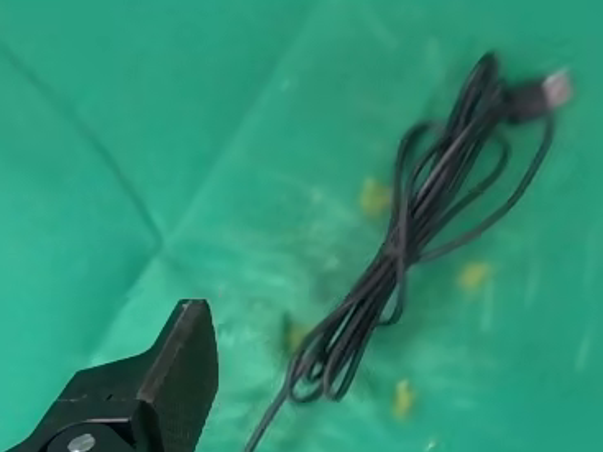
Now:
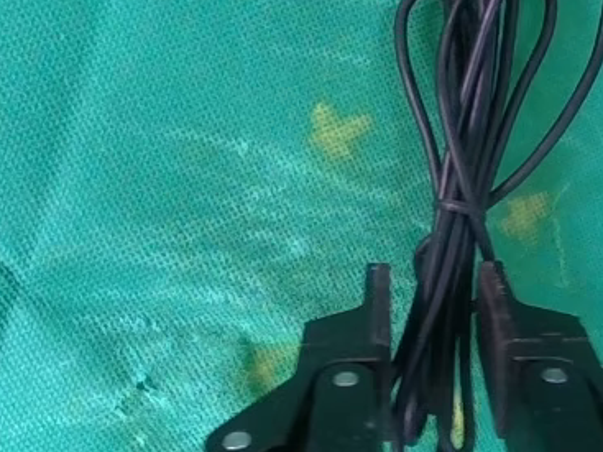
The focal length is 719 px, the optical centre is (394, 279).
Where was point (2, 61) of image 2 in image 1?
[194, 111]
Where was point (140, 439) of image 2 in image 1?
hidden
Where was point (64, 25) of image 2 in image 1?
[236, 98]
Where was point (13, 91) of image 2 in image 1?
[196, 129]
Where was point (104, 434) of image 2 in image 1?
hidden
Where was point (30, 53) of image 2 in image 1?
[211, 110]
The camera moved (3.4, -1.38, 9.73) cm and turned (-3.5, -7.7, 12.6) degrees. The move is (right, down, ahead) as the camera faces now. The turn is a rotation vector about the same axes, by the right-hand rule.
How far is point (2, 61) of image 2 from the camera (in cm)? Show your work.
Same point in image 1: (194, 111)
Lens distortion: small
Corrected for the turn = (194, 111) rotated by (3.5, 7.7, -12.6) degrees = (256, 107)
Parallax in x = 256 - 2 = 254 px
Pixels from centre = 256 - 394 = -138 px
Depth = (focal length * move right - pixels from centre * move ahead) / parallax = (719 * 3.4 - (-138) * 9.73) / 254 = (2444.6 - (-1342.74)) / 254 = 3787.34 / 254 = 14.9 cm
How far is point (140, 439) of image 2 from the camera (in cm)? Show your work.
Same point in image 1: hidden, so can't triangulate
Depth by eye: about 16.9 cm
